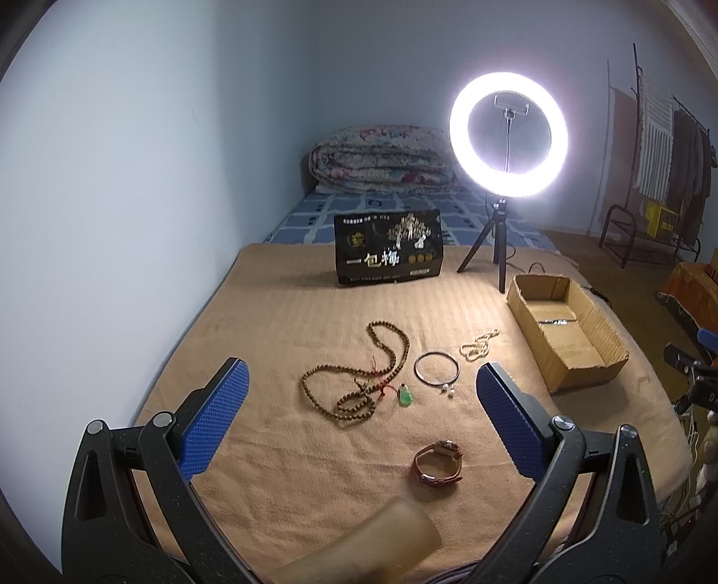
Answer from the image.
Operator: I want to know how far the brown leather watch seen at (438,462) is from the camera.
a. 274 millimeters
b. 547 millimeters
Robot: a
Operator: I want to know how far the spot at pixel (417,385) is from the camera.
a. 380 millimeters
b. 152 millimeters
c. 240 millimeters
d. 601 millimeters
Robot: a
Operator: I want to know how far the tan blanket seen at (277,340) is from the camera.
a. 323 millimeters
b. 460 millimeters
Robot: b
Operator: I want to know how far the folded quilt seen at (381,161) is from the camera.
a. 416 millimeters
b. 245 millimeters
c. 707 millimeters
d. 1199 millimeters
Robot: d
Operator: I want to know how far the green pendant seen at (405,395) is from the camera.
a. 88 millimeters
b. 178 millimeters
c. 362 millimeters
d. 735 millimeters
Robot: c
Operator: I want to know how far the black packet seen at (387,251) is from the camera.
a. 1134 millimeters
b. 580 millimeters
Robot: b
